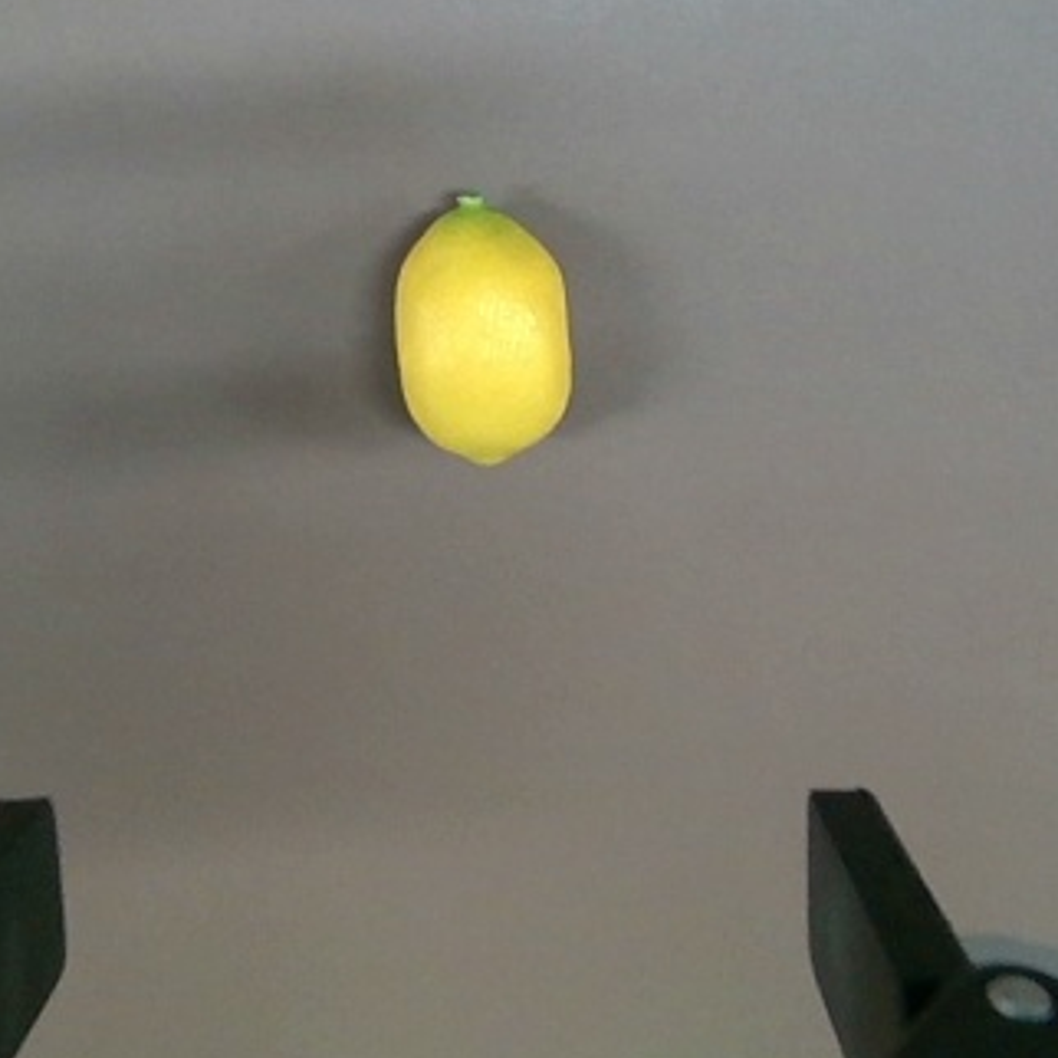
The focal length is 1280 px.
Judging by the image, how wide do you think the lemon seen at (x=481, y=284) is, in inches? 2.3 in
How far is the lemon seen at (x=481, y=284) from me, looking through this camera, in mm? 414 mm
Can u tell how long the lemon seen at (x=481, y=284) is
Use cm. 9.1 cm
